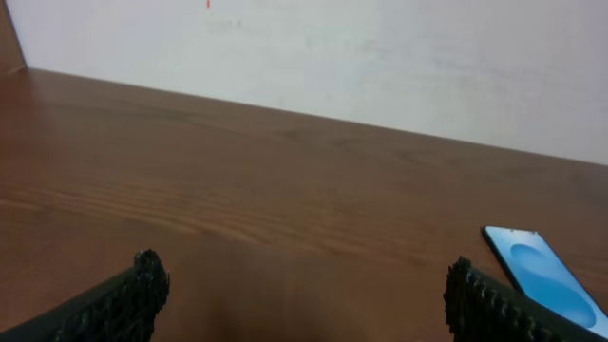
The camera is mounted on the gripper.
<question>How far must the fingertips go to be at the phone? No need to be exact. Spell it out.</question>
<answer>Thirty-five centimetres.</answer>
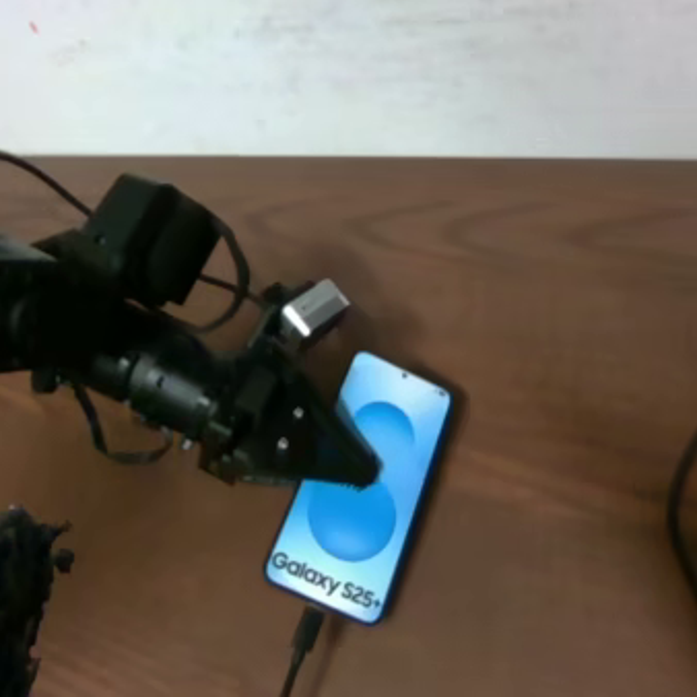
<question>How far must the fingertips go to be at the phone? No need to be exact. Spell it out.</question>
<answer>Thirty-two centimetres.</answer>
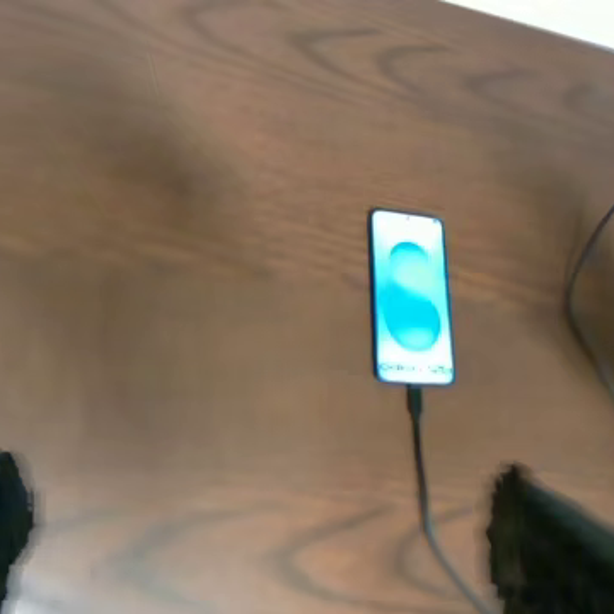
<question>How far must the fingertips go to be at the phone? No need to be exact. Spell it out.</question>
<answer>Forty-four centimetres.</answer>
